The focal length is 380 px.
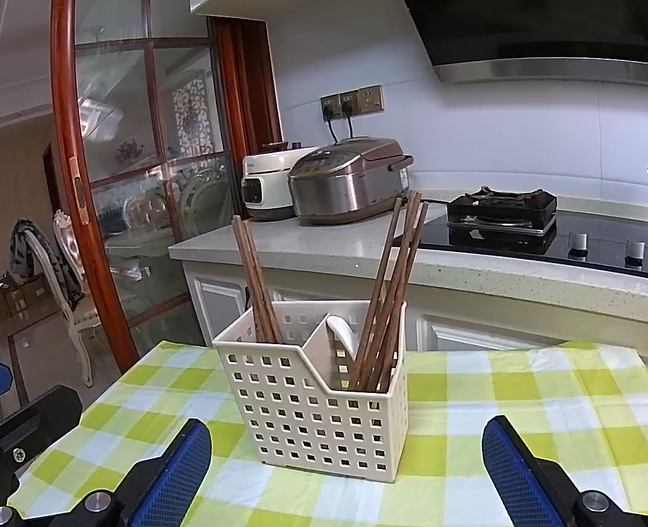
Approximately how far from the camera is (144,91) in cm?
118.2

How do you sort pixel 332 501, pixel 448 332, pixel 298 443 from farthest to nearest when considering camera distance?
pixel 448 332 → pixel 298 443 → pixel 332 501

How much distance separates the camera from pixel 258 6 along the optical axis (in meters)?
1.196

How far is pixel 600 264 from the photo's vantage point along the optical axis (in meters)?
0.461

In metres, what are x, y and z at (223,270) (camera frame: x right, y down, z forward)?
(-0.276, 0.014, 1.027)

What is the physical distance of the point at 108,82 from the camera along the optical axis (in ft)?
3.485

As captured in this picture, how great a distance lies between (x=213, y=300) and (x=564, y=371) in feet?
3.202

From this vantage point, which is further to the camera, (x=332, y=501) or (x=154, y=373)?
(x=154, y=373)

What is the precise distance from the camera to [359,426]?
283 millimetres

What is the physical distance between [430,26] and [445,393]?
897mm

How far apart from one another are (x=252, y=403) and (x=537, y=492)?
11.04 inches

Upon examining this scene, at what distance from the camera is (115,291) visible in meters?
1.132

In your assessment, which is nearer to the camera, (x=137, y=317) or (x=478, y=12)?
(x=478, y=12)

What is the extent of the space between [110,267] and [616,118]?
5.180 feet

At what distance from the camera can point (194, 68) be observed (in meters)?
1.332

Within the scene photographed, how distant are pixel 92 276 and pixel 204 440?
47.06 inches

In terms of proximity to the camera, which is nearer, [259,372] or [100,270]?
[259,372]

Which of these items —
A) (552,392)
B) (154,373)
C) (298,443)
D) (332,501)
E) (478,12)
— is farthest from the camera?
(478,12)

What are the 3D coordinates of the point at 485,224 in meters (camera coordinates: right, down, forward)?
(0.324, -0.087, 0.724)

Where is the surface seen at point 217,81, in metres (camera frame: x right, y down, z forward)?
(-0.441, -0.763, 1.413)

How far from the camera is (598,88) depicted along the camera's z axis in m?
0.738

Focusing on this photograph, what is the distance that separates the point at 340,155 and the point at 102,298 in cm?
85.6

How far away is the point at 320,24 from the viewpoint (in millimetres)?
1222
